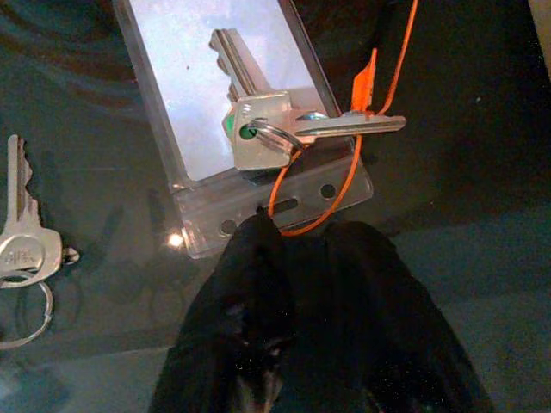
Q: i need the depth for the point at <32, 40>
In millimetres, please. Answer in JSON.
A: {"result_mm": 133}
Q: From this vantage point, how far off is the point at <71, 95>? In millimetres, please. Answer in JSON.
A: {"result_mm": 126}
Q: How far is the point at <510, 142> from me, looking through this camera? In millimetres, please. Answer in JSON.
A: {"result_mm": 111}
Q: What's the distance from my viewpoint to the point at <122, 281>? In millimetres, please. Answer in JSON.
A: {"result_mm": 113}
Q: the depth at the point at <176, 84>? In millimetres, please. Answer in JSON.
A: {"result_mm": 121}
Q: Does the point at <109, 286> fall at a range of less than 59 mm from the camera? Answer in JSON.
A: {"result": false}
